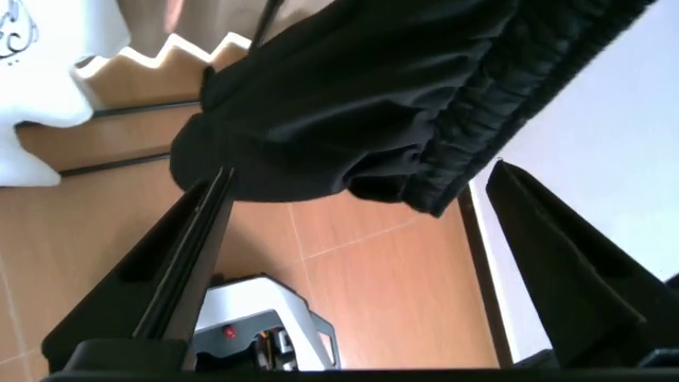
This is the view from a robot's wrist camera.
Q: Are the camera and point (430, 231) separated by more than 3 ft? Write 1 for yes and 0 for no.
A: 1
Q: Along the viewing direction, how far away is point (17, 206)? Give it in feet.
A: 3.1
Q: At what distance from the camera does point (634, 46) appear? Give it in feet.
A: 3.1
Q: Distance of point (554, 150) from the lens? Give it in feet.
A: 4.0
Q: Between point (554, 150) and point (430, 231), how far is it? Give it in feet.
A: 1.9
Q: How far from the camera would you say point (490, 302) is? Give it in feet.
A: 5.2
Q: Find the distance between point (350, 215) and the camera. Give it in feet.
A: 4.5
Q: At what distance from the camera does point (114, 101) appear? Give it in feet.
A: 3.6
